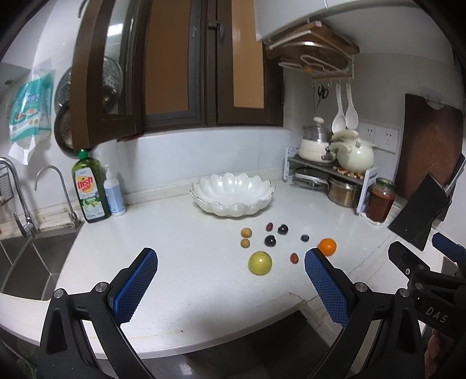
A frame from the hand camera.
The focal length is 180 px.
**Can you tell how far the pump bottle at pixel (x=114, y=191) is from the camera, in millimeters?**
508 millimeters

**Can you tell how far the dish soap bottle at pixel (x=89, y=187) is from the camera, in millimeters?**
453 millimeters

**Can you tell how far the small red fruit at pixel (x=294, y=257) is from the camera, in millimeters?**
364 millimeters

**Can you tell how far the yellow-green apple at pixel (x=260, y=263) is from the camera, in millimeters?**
327 millimeters

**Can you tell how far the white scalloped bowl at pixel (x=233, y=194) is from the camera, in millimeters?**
681 millimeters

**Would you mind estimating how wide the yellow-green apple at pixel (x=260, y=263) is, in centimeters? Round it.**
5 centimeters

